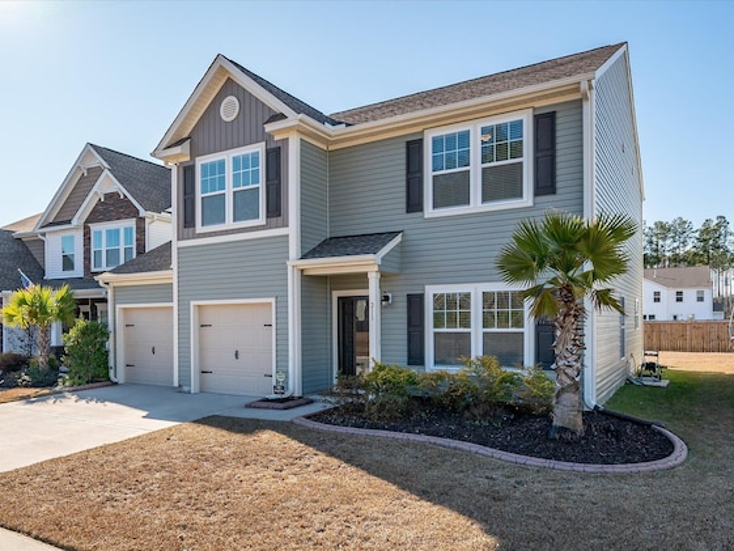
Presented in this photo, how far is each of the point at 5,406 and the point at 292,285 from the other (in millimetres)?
6550

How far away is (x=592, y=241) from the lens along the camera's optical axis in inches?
268

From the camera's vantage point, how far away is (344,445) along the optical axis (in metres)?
7.17

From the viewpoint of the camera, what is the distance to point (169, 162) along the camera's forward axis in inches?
500

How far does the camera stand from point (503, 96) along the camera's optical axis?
9340 mm

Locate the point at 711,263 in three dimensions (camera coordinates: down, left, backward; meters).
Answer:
(-1.29, -37.68, -57.39)

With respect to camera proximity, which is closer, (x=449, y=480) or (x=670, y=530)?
(x=670, y=530)

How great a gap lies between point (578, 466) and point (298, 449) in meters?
3.50

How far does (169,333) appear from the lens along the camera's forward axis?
13523mm

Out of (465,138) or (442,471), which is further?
(465,138)

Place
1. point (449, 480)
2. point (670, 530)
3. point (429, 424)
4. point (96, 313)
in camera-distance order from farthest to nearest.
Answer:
point (96, 313) → point (429, 424) → point (449, 480) → point (670, 530)

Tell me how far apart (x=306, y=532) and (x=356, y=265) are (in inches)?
241

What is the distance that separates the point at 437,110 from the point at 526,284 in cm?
380

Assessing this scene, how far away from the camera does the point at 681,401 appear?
35.7 feet

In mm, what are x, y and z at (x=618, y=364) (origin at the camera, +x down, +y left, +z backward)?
(2054, -5804, -12110)

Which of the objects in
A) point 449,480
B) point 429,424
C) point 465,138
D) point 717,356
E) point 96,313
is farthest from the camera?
point 717,356

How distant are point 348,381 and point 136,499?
416cm

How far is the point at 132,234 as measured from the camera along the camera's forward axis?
1718 cm

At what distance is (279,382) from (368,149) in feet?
17.3

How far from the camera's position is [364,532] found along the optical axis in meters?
4.45

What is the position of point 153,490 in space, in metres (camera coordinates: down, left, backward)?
(2.30, 2.28, -5.62)

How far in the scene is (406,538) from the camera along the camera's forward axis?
429 cm

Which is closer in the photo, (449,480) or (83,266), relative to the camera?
(449,480)
